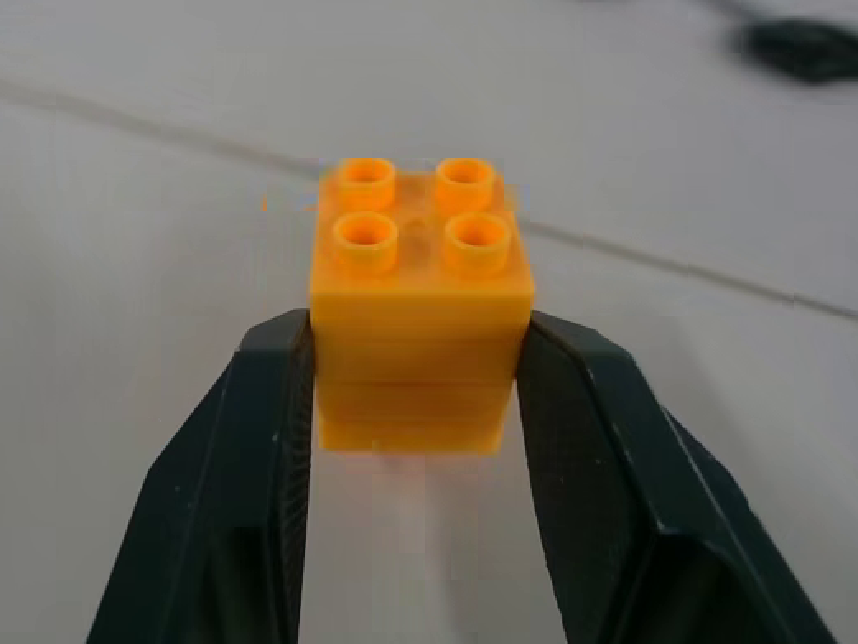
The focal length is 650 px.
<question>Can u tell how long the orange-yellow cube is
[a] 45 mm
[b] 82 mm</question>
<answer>[a] 45 mm</answer>
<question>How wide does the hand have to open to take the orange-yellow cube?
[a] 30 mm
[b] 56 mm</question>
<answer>[a] 30 mm</answer>
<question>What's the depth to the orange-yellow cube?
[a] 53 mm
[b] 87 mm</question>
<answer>[b] 87 mm</answer>
